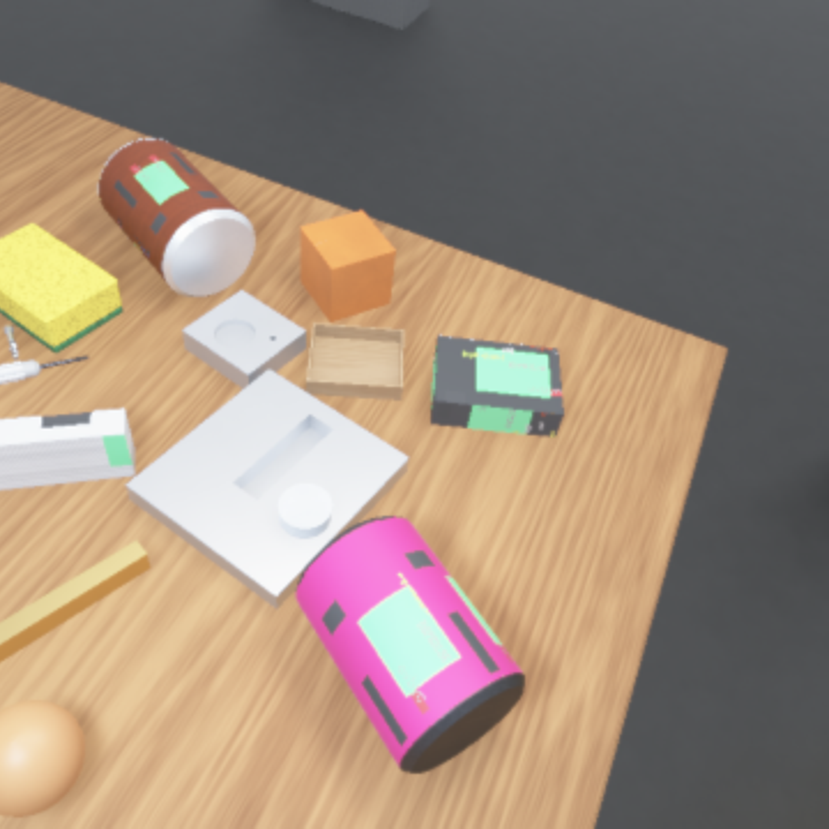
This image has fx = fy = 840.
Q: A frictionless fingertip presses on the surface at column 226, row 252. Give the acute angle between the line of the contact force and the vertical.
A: About 90 degrees.
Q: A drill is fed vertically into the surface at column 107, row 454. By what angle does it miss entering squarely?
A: About 90 degrees.
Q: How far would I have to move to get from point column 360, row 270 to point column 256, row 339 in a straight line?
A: About 4in.
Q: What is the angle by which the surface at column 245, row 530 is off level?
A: About 0 degrees.
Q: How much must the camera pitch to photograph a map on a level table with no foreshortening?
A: About 41 degrees.
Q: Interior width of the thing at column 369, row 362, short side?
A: About 2in.
